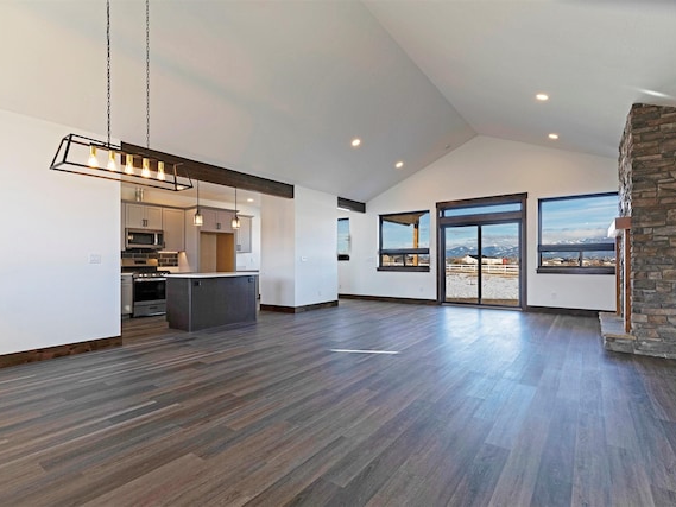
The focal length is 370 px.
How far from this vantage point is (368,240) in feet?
33.5

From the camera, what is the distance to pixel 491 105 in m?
5.94

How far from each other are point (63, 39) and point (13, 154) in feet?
4.85

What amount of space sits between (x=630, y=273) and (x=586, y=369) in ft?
5.50

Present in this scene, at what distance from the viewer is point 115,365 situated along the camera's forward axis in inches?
157

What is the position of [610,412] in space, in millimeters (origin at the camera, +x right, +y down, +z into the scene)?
(2034, 1191, 2790)

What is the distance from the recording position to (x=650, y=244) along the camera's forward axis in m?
4.50

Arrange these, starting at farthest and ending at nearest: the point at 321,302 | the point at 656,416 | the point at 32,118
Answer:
the point at 321,302 > the point at 32,118 > the point at 656,416

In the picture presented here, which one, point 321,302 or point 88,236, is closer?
point 88,236

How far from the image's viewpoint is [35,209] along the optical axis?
13.5 feet

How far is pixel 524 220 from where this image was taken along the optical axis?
313 inches

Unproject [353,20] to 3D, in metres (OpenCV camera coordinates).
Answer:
(0.17, -2.61, 4.12)

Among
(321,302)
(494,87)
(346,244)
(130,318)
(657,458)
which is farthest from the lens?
(346,244)

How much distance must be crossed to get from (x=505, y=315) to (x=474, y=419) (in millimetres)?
5321

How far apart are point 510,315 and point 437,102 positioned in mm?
4341

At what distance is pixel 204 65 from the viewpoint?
4.07 metres

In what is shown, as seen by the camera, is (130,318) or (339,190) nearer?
(130,318)

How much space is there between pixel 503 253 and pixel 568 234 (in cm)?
133

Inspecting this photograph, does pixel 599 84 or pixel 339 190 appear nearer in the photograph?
pixel 599 84

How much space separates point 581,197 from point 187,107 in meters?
7.36

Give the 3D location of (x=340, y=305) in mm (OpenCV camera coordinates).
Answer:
(54, 1288, 9073)

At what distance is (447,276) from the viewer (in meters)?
9.14

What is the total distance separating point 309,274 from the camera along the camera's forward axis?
821 cm
